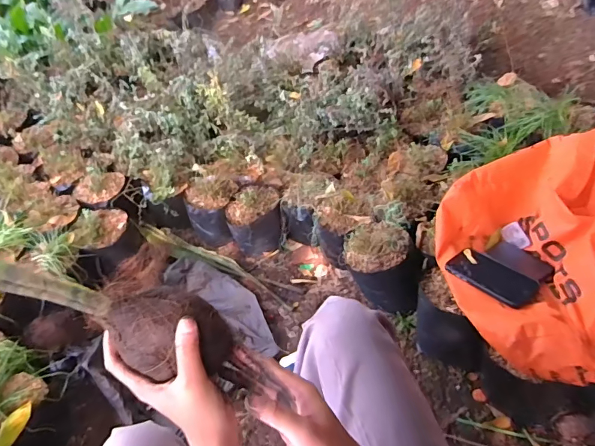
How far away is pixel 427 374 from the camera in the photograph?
86.7 cm

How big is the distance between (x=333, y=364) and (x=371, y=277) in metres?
0.473

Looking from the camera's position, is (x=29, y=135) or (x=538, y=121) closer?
(x=538, y=121)

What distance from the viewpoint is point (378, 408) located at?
493 mm

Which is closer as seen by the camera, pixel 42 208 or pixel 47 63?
pixel 42 208

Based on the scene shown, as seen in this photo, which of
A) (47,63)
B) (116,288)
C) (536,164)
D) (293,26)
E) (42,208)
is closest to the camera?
(116,288)

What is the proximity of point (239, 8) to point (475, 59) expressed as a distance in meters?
1.316

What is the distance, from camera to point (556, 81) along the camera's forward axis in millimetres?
1219

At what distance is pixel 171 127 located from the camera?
122.8cm

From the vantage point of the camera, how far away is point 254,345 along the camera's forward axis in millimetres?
1033

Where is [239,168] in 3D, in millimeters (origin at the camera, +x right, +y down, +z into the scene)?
(-166, -155, 1239)

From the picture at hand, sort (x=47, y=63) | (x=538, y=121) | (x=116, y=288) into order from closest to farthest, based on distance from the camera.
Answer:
(x=116, y=288) < (x=538, y=121) < (x=47, y=63)

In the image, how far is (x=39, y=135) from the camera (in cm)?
140.2

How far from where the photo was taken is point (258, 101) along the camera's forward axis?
50.48 inches

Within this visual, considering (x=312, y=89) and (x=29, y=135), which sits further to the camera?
(x=29, y=135)

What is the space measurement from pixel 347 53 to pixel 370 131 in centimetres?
38.5

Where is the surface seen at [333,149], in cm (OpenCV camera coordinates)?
(9.9, -20.1, 119.3)

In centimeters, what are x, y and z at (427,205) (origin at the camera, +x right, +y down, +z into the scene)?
(29.7, -3.9, 99.9)

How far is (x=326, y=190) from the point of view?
42.97 inches

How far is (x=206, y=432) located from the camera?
0.354 m

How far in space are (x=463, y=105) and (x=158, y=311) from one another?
1.016 meters

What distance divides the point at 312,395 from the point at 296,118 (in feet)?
3.183

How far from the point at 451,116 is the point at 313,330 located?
31.81 inches
